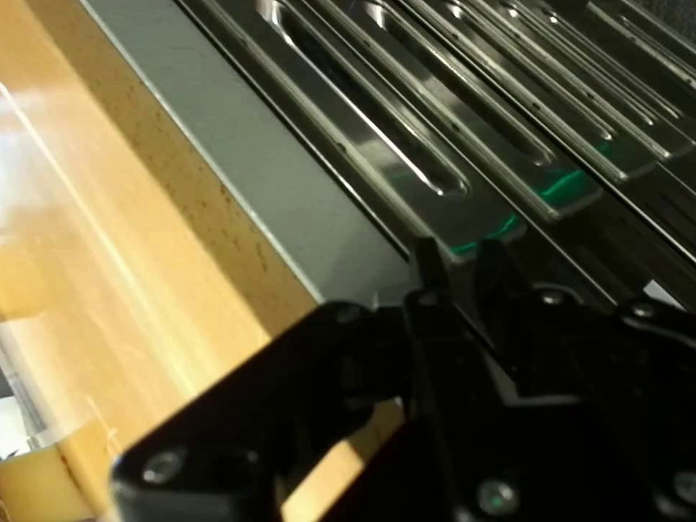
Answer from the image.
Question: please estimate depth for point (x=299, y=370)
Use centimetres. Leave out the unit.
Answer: 10.0

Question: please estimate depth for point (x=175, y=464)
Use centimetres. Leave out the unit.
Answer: 7.8

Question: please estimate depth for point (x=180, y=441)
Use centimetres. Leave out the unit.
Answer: 8.3

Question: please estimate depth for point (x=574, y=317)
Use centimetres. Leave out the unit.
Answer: 11.6

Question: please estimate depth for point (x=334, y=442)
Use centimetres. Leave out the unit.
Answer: 11.5

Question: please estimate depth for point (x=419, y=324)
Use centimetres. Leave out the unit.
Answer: 11.3

